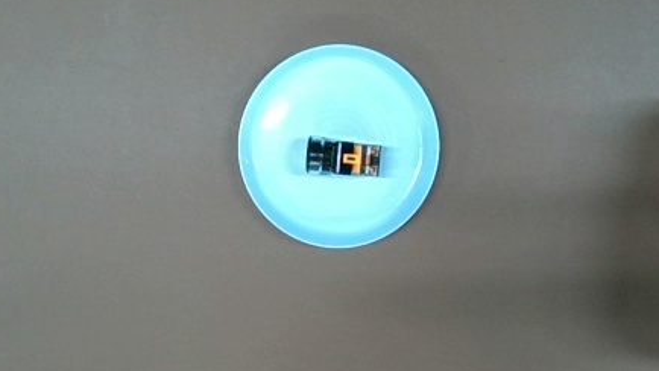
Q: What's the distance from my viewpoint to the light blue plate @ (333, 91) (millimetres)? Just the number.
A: 548
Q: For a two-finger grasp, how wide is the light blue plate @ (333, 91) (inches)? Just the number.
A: 7.3
